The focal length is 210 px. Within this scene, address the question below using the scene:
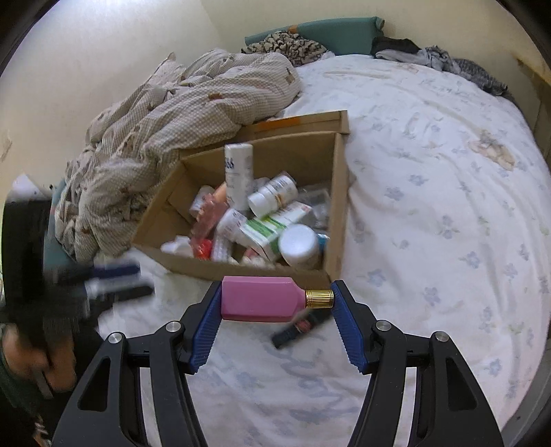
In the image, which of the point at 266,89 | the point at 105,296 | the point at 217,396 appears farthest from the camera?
the point at 266,89

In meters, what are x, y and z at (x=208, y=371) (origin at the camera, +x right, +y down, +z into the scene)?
(-0.088, 0.184, 0.218)

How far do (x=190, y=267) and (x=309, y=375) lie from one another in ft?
0.634

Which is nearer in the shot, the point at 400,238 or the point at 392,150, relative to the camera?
the point at 400,238

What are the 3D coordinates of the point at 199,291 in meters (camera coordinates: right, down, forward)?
(-0.116, 0.093, 0.291)

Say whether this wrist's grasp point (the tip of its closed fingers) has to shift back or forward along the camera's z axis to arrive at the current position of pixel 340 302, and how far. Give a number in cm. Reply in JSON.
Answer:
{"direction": "back", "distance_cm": 3.3}

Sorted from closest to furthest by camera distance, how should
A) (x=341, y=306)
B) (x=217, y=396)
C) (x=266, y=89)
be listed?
1. (x=341, y=306)
2. (x=217, y=396)
3. (x=266, y=89)

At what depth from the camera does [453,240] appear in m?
0.204

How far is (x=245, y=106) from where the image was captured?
16.05 inches

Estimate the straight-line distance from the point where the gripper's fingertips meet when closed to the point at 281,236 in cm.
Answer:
9.1

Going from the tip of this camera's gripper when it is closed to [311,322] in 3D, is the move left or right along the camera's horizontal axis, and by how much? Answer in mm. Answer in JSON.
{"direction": "right", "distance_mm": 37}

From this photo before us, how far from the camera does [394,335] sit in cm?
6.3

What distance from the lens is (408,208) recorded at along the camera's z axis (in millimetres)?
250

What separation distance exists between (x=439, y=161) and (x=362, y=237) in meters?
0.202

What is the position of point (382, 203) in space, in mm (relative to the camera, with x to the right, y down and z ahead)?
(146, -35, 269)

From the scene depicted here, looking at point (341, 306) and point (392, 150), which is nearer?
point (341, 306)

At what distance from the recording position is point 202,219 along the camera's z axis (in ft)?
0.997

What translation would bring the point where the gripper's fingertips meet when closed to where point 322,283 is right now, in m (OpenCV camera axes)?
(0.036, 0.009, 0.042)

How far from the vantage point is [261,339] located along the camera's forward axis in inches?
8.99

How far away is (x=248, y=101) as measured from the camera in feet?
1.347

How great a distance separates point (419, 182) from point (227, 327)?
34.0 centimetres

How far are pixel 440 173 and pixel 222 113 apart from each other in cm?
41.7

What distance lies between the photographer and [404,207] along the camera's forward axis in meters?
0.252

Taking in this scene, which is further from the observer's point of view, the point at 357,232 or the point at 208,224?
the point at 208,224

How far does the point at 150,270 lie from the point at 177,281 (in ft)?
0.286

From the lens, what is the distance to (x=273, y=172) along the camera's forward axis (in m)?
0.322

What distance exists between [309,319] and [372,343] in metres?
0.165
